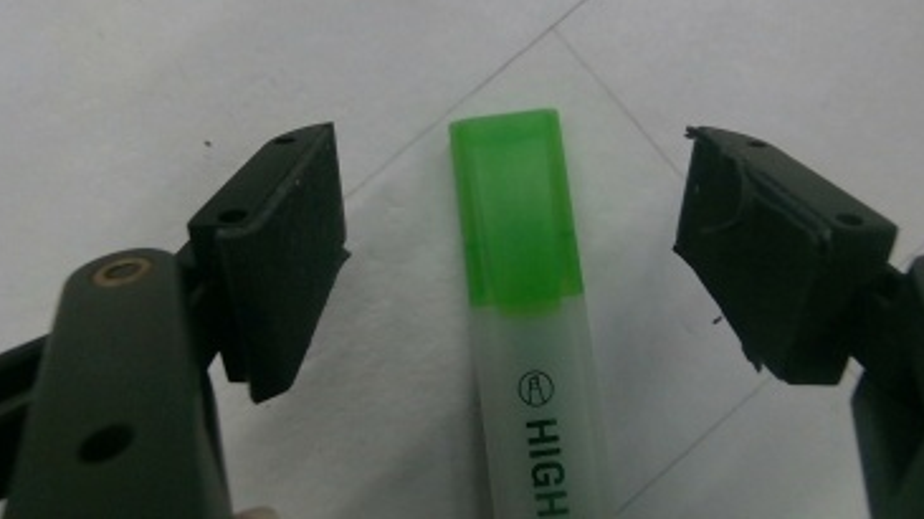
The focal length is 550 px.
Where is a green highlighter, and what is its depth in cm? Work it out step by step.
Position in the image: (522, 259)
Opposite edges: (471, 326), (586, 312)
Apparent size = √((586 - 471)² + (326 - 312)²) = 116 px
Real size ≈ 2.5 cm
Depth = focal length × real size / apparent size = 550 × 2.5 / 116 = 11.9 cm
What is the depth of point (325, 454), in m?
0.126
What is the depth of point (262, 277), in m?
0.077
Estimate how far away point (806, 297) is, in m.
0.077
